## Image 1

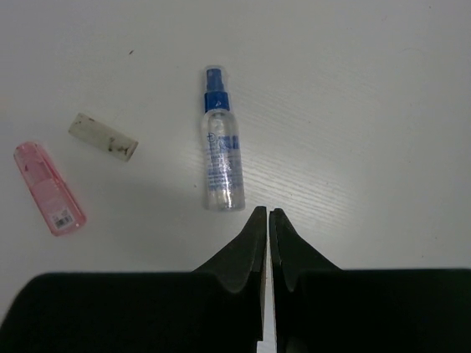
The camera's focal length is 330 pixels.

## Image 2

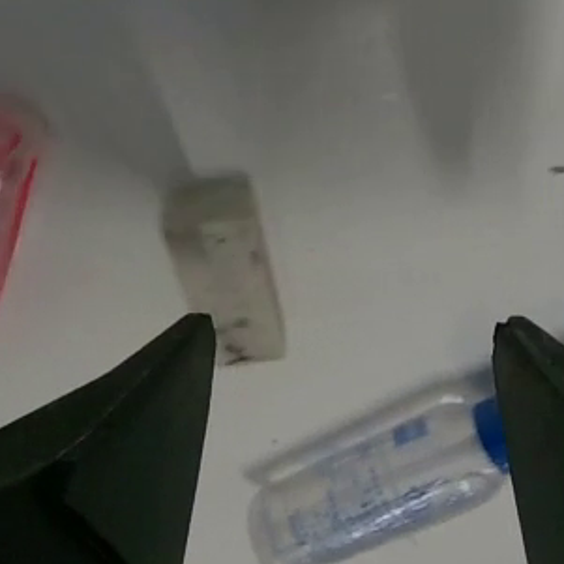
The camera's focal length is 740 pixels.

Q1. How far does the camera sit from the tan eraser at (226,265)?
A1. Roughly 16.7 cm.

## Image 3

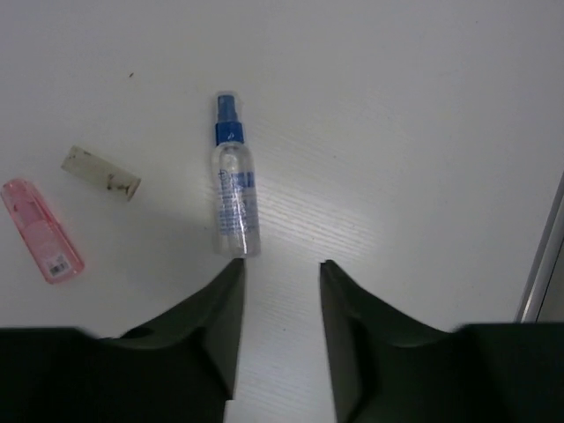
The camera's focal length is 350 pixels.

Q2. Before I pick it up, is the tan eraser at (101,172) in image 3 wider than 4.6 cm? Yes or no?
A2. no

